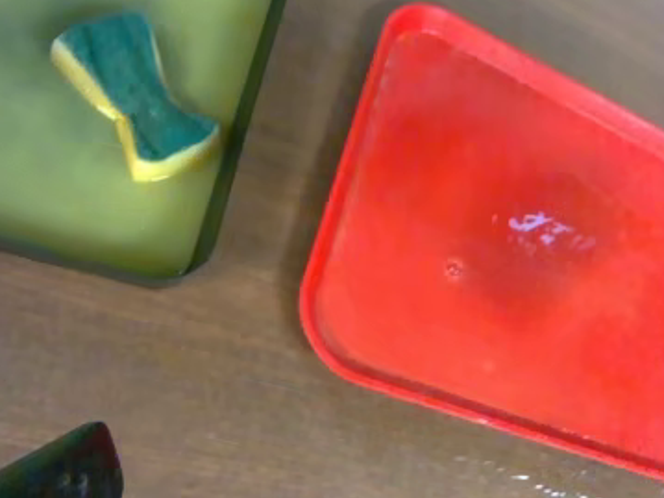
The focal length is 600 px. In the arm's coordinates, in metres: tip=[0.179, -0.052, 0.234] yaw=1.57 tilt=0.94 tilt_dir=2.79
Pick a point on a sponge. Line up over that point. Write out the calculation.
Sponge: at (104, 52)
Spot straight below the gripper: (202, 480)
Gap right in the picture: about -0.088 m
Gap up in the picture: about 0.215 m
Picture right, in the arm's axes = (cos(yaw), sin(yaw)) = (cos(1.57), sin(1.57)) = (0.001, 1.000)
Picture up, in the arm's axes = (-sin(yaw), cos(yaw)) = (-1.000, 0.001)
Move = gap right * picture right + gap up * picture up = -0.088 * (0.001, 1.000) + 0.215 * (-1.000, 0.001) = (-0.215, -0.088) m
Goal = tip + move = (0.179, -0.052) + (-0.215, -0.088) = (-0.036, -0.140) m
Distance to move = sqrt((-0.215)^2 + (-0.088)^2) = 0.232 m
Lined up to begin with (within 0.02 m)? 0.232 >= 0.02, so no
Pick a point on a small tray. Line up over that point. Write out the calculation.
Small tray: at (119, 228)
Spot straight below the gripper: (202, 480)
Gap right in the picture: about -0.062 m
Gap up in the picture: about 0.123 m
Picture right, in the arm's axes = (cos(yaw), sin(yaw)) = (cos(1.57), sin(1.57)) = (0.001, 1.000)
Picture up, in the arm's axes = (-sin(yaw), cos(yaw)) = (-1.000, 0.001)
Move = gap right * picture right + gap up * picture up = -0.062 * (0.001, 1.000) + 0.123 * (-1.000, 0.001) = (-0.123, -0.062) m
Goal = tip + move = (0.179, -0.052) + (-0.123, -0.062) = (0.056, -0.114) m
Distance to move = sqrt((-0.123)^2 + (-0.062)^2) = 0.138 m
Lined up to begin with (within 0.02 m)? 0.138 >= 0.02, so no
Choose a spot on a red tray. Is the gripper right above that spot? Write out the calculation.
Red tray: at (542, 287)
Spot straight below the gripper: (202, 480)
Gap right in the picture: about 0.217 m
Gap up in the picture: about 0.135 m
Picture right, in the arm's axes = (cos(yaw), sin(yaw)) = (cos(1.57), sin(1.57)) = (0.001, 1.000)
Picture up, in the arm's axes = (-sin(yaw), cos(yaw)) = (-1.000, 0.001)
Move = gap right * picture right + gap up * picture up = 0.217 * (0.001, 1.000) + 0.135 * (-1.000, 0.001) = (-0.135, 0.217) m
Goal = tip + move = (0.179, -0.052) + (-0.135, 0.217) = (0.044, 0.165) m
Distance to move = sqrt((-0.135)^2 + 0.217^2) = 0.256 m
Lined up (within 0.02 m)? 0.256 >= 0.02, so no
